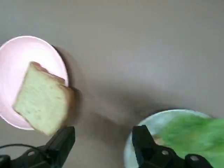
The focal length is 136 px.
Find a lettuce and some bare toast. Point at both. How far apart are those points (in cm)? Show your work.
Lettuce: at (190, 130), depth ≈ 21.8 cm
Bare toast: at (41, 98), depth ≈ 26.1 cm
Gap across the image ≈ 27.0 cm
Depth gap = 26.1 − 21.8 = 4.3 cm
Distance = √(gap across the image² + depth gap²) = √(27.0² + 4.3²) = 27.3 cm
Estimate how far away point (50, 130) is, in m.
0.25
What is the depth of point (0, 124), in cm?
33.9
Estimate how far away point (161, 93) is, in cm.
25.4
